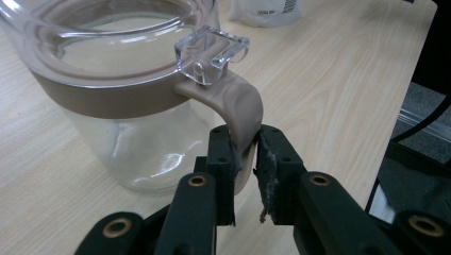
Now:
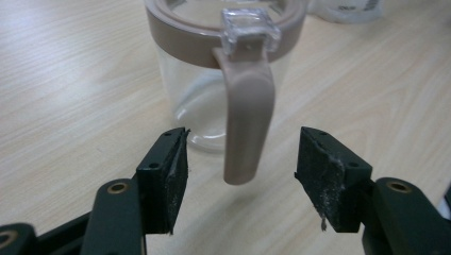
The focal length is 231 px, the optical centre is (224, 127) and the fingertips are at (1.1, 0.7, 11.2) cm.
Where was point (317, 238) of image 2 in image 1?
out of view
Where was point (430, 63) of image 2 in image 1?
[348, 61]
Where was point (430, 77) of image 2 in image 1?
[349, 75]
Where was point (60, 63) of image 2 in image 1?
out of view
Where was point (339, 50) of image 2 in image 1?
[264, 56]
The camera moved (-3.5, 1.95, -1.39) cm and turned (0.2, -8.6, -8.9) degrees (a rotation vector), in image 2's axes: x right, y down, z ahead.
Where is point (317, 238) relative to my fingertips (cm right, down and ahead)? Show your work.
Match in image 1: out of view, so can't triangulate
Depth by eye ~ 13.2 cm
Right of the camera = (x - centre x) * depth / focal length = (317 - 224) * 13.2 / 231 = 5.3 cm
Down from the camera = (y - centre y) * depth / focal length = (238 - 127) * 13.2 / 231 = 6.3 cm
Offset = (right, down, depth) - fingertips = (5.3, 6.3, 13.2) - (1.1, 0.7, 11.2) = (4.2, 5.6, 2.0) cm
Is that point where the fingertips would close? no
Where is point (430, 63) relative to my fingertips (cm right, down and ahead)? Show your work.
Match in image 1: (348, 61)
Lens distortion: small
Corrected for the turn = (348, 61) rotated by (-0.2, 8.6, 8.9) degrees = (407, 80)
Parallax in x = 407 - 430 = -23 px
Pixels from centre = 407 - 224 = 183 px
Depth = (focal length * move right - pixels from centre * move ahead) / parallax = (231 * (-3.5) - 183 * (-1.39)) / (-23) = (-808.5 - (-254.37)) / (-23) = -554.13 / (-23) = 24.1 cm
Right of the camera ~ 21.7 cm
Down from the camera ~ -6.7 cm
Offset = (right, down, depth) - fingertips = (21.7, -6.7, 24.1) - (1.1, 0.7, 11.2) = (20.6, -7.4, 12.9) cm
Is that point where the fingertips would close? no
